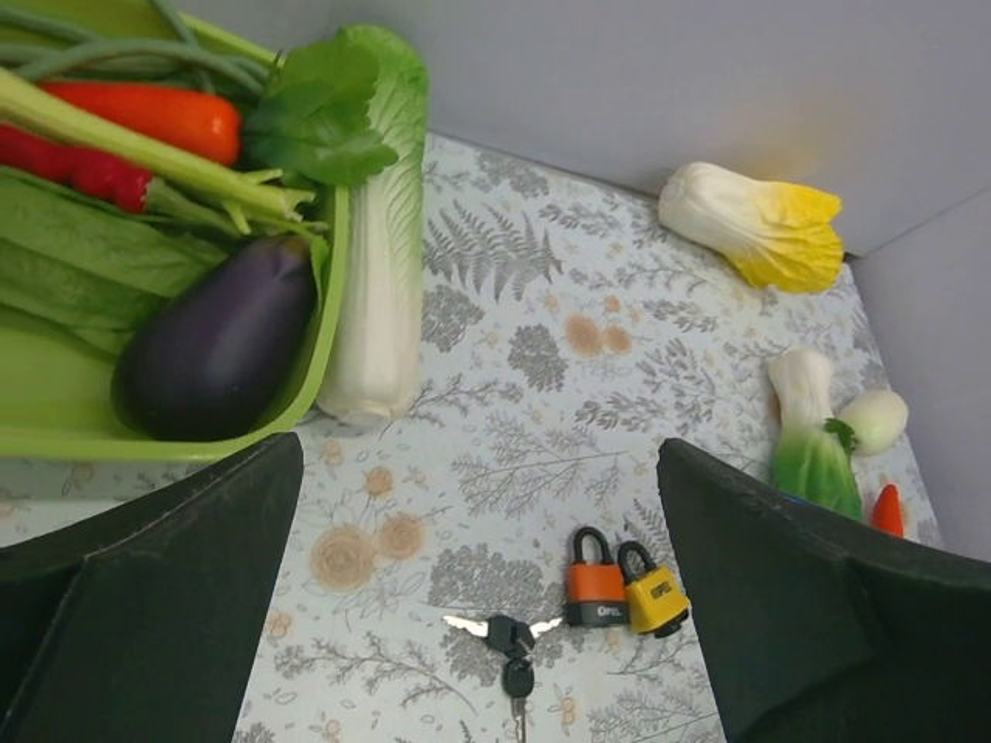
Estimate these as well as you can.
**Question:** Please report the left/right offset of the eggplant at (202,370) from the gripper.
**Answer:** Left 5.6 in.

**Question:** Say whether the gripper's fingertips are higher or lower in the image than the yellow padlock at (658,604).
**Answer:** Higher.

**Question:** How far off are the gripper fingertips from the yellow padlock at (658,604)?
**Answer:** 14.0 in.

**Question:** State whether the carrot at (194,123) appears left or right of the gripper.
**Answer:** Left.

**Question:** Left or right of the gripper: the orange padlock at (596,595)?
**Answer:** Right.

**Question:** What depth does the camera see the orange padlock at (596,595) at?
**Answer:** 16.9 in.

